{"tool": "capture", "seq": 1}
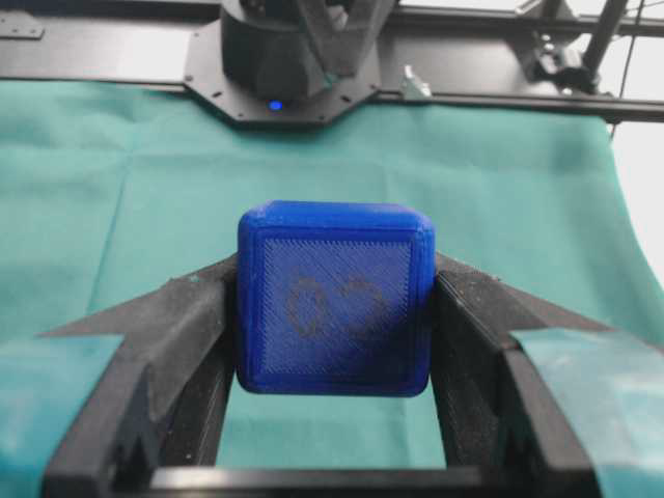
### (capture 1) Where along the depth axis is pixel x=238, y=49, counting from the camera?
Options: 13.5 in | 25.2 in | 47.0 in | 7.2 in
25.2 in

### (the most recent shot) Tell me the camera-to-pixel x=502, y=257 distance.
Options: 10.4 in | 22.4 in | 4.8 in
22.4 in

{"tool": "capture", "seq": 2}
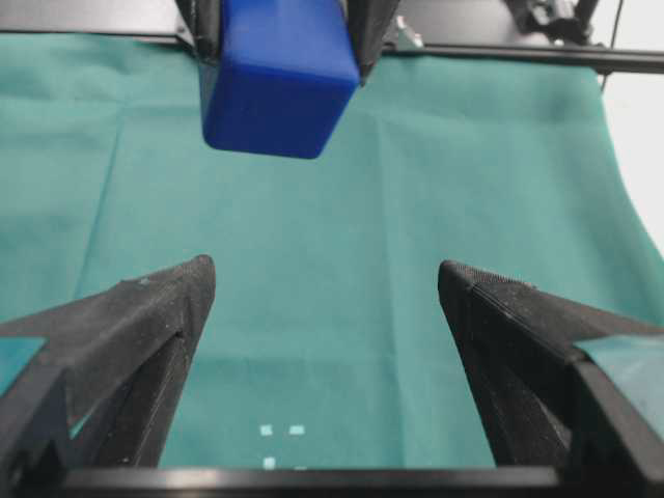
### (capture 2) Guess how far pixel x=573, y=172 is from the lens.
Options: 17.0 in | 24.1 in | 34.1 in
24.1 in

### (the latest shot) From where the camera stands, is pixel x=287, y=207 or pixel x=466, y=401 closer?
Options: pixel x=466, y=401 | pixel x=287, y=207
pixel x=466, y=401

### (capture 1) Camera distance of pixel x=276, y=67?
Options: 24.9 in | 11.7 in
24.9 in

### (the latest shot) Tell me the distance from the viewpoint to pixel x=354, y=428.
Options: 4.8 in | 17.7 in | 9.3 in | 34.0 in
17.7 in

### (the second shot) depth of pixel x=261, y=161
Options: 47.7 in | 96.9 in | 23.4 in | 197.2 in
23.4 in

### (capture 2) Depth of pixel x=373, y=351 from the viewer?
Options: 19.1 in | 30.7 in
19.1 in

